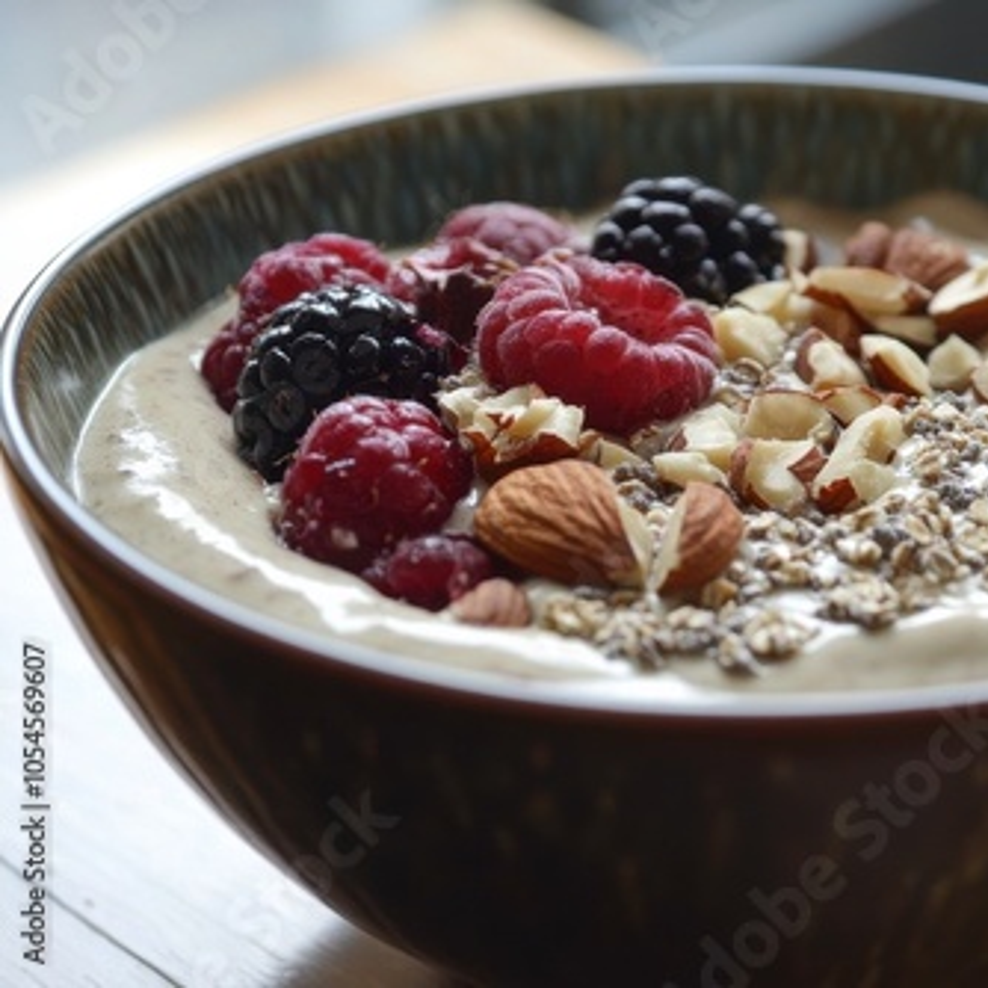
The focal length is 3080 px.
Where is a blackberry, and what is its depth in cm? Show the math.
Location: (329, 365)
Edge pixels: (232, 418), (421, 323)
Size in the image = sqrt((421 - 232)^2 + (418 - 323)^2) = 212 px
Real size ≈ 2.1 cm
Distance = focal length * real size / size in the image = 3080 * 2.1 / 212 = 30.5 cm
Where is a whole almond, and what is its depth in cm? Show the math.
Location: (563, 525)
Edge pixels: (483, 495), (646, 557)
Size in the image = sqrt((646 - 483)^2 + (557 - 495)^2) = 174 px
Real size ≈ 1.6 cm
Distance = focal length * real size / size in the image = 3080 * 1.6 / 174 = 28.3 cm
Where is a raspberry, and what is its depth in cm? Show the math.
Location: (599, 341)
Edge pixels: (483, 312), (714, 371)
Size in the image = sqrt((714 - 483)^2 + (371 - 312)^2) = 238 px
Real size ≈ 2.4 cm
Distance = focal length * real size / size in the image = 3080 * 2.4 / 238 = 31.1 cm
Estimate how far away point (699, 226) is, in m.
0.345
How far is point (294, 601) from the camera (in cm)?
27.5
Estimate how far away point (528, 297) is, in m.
0.312
